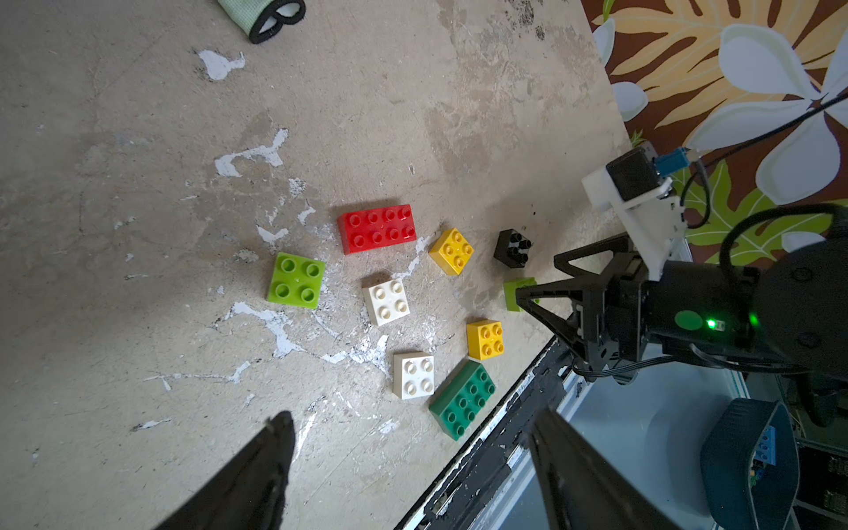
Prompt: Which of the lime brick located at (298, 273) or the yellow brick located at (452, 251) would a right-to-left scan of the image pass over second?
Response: The lime brick.

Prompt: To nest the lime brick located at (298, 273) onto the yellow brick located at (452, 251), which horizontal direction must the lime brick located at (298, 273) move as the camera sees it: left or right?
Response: Right.

